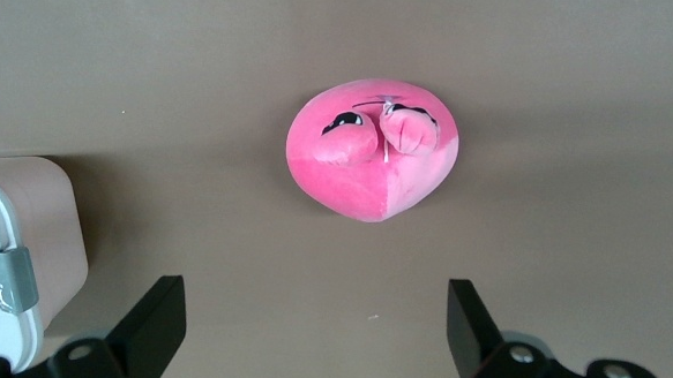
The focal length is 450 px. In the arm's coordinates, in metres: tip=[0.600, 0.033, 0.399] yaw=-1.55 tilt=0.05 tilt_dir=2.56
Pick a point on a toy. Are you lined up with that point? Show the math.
Toy: at (372, 144)
Where the gripper would land: (342, 156)
Error right in the picture ≈ 0.025 m
Error up in the picture ≈ 0.009 m
Picture right, in the arm's axes = (cos(yaw), sin(yaw)) = (cos(-1.55), sin(-1.55)) = (0.021, -1.000)
Picture up, in the arm's axes = (-sin(yaw), cos(yaw)) = (1.000, 0.021)
Move = error right * picture right + error up * picture up = 0.025 * (0.021, -1.000) + 0.009 * (1.000, 0.021) = (0.010, -0.025) m
Target = tip + move = (0.600, 0.033) + (0.010, -0.025) = (0.610, 0.008) m
Distance to move = sqrt(0.010^2 + (-0.025)^2) = 0.027 m
Lined up (within 0.02 m)? 0.027 >= 0.02, so no
